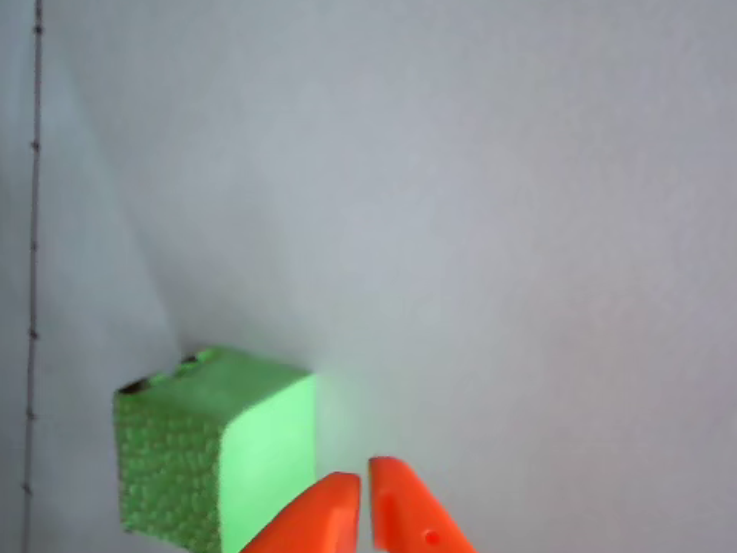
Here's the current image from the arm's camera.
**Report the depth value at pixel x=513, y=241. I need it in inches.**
~4.3 inches

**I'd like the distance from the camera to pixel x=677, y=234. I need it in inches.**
~3.7 inches

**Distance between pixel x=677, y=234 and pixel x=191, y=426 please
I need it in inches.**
~4.0 inches

